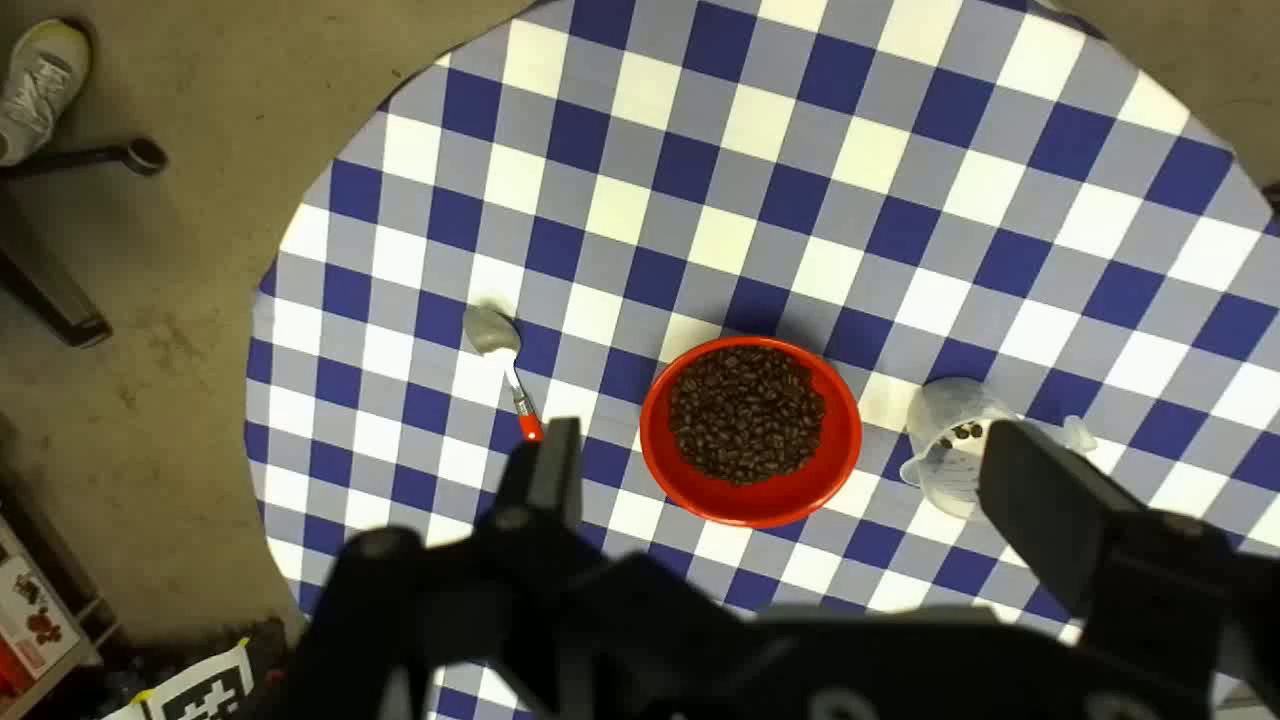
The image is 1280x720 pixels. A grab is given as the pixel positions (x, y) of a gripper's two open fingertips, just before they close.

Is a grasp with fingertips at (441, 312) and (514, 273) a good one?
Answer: No

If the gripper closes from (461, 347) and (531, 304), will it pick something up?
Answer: Yes

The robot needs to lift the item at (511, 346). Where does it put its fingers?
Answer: [[465, 350], [539, 316]]

